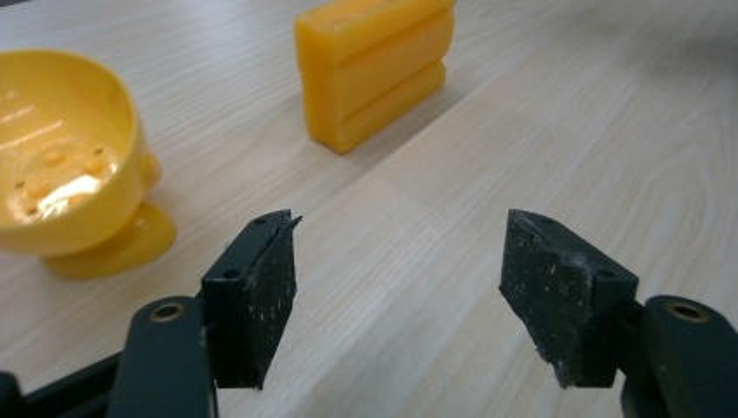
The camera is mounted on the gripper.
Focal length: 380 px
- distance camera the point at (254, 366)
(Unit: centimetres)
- 7.1 cm
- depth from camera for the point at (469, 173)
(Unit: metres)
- 0.205 m
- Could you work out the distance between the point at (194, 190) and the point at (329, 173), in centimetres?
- 6.8 cm
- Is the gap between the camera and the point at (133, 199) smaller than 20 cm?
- Yep
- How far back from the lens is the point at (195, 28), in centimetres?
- 32.2 cm
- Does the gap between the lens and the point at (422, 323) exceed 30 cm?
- Nope
